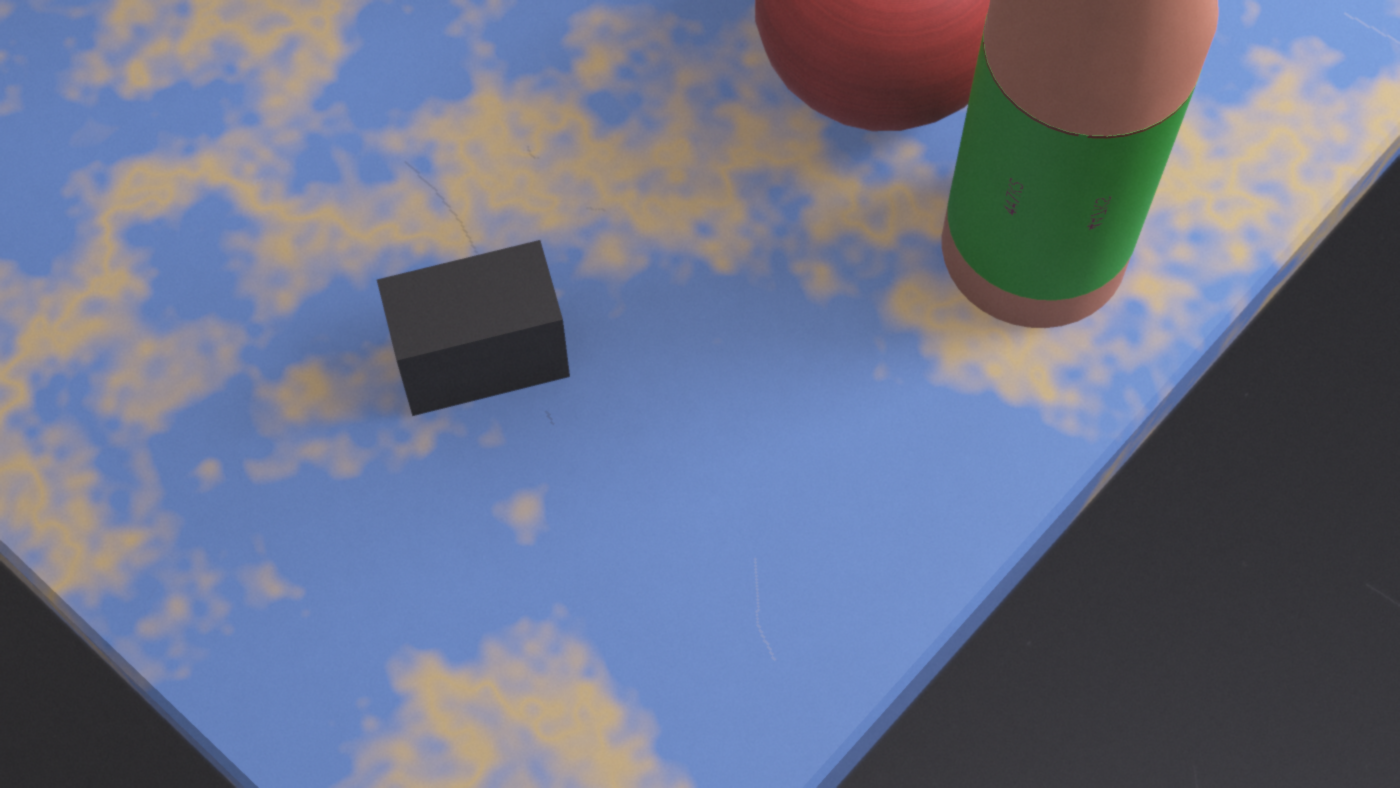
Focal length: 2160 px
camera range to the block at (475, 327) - 50.1 centimeters
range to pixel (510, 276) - 50.7 centimeters
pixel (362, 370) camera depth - 53.1 centimeters
